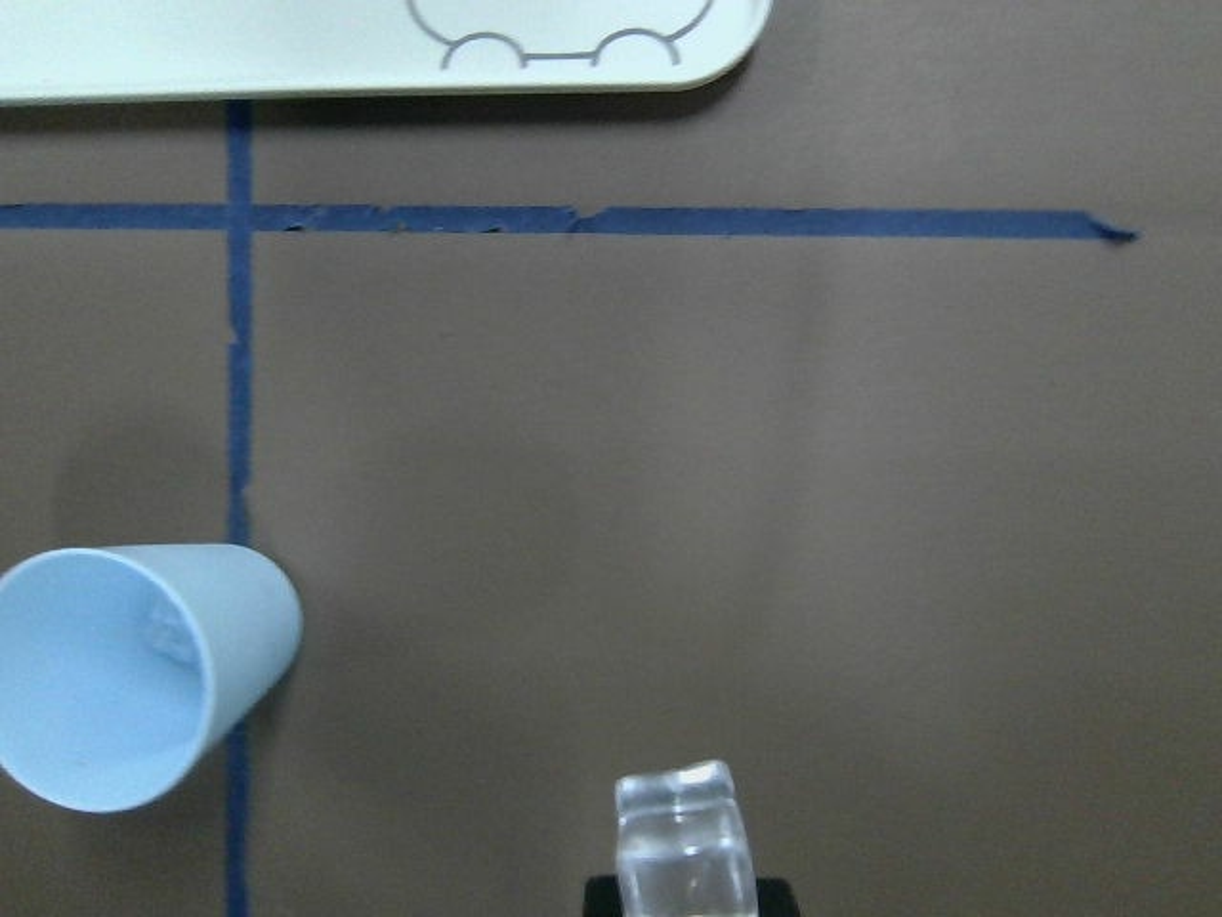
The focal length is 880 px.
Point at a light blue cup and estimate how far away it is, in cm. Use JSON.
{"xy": [138, 650], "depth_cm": 32.0}
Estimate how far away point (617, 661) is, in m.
0.323
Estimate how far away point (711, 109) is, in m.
0.312
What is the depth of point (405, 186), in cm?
32.3
